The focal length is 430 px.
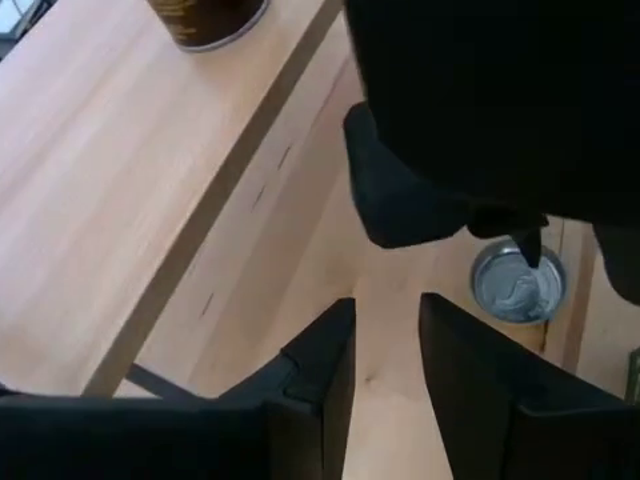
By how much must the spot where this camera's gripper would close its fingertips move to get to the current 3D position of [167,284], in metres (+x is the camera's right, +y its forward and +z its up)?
(-0.067, 0.034, 0.006)

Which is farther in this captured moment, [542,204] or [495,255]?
[495,255]

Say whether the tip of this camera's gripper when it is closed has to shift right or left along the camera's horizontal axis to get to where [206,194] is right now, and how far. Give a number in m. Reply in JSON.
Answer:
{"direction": "left", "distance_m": 0.056}

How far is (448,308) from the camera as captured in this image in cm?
9.4

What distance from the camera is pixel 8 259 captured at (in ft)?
0.549

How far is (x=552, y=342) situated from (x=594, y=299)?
0.109ft

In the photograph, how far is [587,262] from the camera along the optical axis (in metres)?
0.234

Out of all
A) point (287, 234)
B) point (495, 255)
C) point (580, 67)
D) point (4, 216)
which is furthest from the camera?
point (287, 234)

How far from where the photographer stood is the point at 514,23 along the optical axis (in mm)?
42

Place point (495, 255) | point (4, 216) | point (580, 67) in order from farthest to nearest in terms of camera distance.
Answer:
point (495, 255) → point (4, 216) → point (580, 67)

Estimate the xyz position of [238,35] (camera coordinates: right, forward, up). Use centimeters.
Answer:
(-3.5, 18.7, 8.7)

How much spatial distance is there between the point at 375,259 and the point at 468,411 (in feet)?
0.691

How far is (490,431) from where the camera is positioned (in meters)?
0.064

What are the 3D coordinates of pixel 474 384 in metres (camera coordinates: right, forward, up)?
(0.025, 0.069, -0.024)

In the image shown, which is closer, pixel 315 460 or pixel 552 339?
pixel 315 460

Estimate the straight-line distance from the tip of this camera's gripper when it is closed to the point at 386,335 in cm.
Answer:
15.3

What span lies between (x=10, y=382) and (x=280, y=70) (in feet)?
0.455

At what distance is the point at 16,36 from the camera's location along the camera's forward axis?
2357 mm

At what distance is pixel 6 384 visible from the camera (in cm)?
13.8

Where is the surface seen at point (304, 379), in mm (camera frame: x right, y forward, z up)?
(-2, 65, -21)

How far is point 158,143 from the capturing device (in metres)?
0.171

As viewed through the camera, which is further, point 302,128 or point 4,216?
point 302,128

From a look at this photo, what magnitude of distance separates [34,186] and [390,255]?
191mm

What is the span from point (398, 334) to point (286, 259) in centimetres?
9.8

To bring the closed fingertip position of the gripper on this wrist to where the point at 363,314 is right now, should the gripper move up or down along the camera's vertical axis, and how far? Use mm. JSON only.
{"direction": "down", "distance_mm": 26}

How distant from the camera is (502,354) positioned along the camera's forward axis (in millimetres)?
71

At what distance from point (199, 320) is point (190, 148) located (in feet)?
0.573
